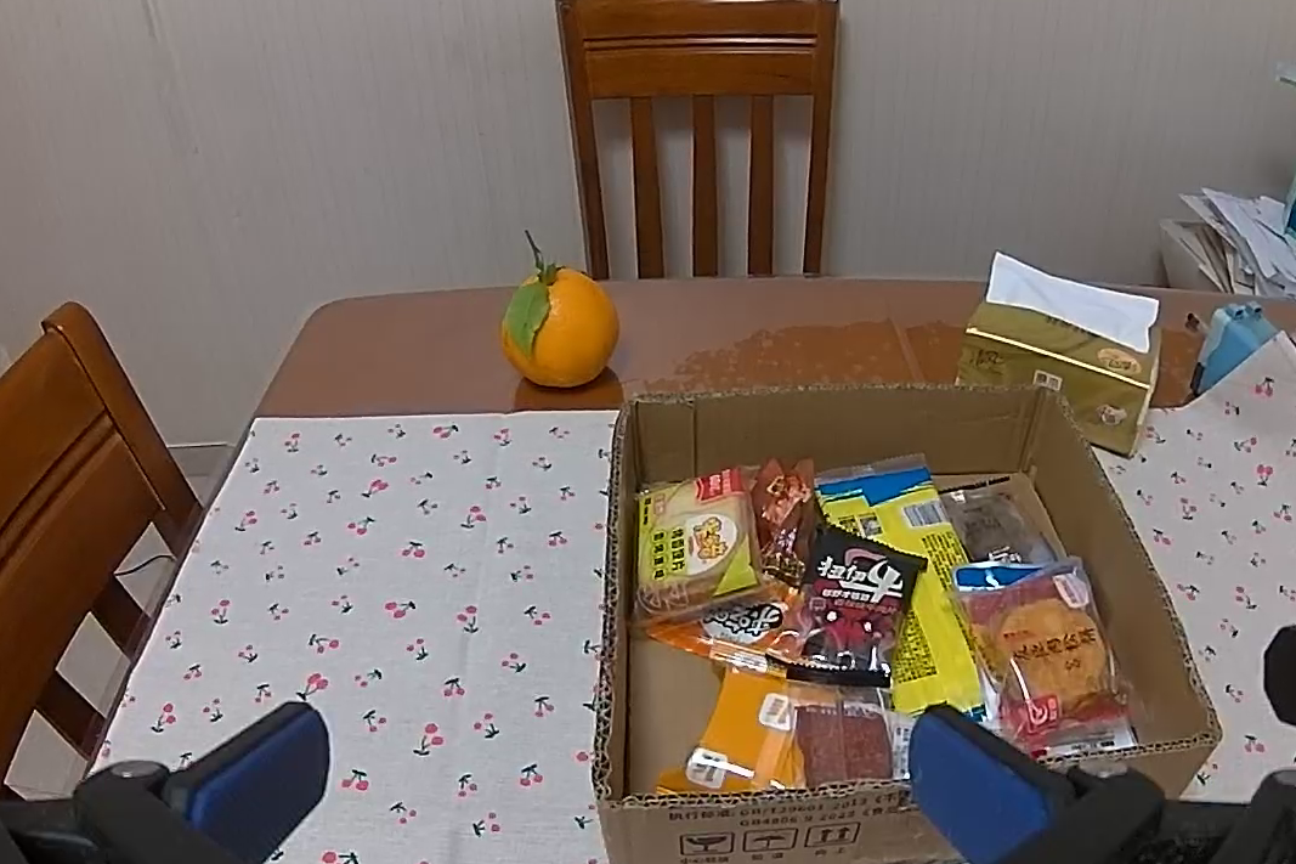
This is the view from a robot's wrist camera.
Measured against the shallow cardboard box near (x=751, y=835), the gold tissue box near (x=1059, y=367) falls to the right in the image.
Pushing the orange near (x=560, y=328) to the shallow cardboard box near (x=751, y=835) moves it, in depth from the camera, closer
The move from the black packet near (x=855, y=594) to the yellow packet near (x=921, y=617) in camera left/right, up/down and forward/back is 0.036 m right, 0.013 m down and 0.009 m forward.
Moving the black packet near (x=855, y=594) over to the orange near (x=560, y=328) requires a horizontal shift in the frame to the left.
Pushing the shallow cardboard box near (x=751, y=835) to the gold tissue box near (x=1059, y=367) moves it, in depth from the camera, farther
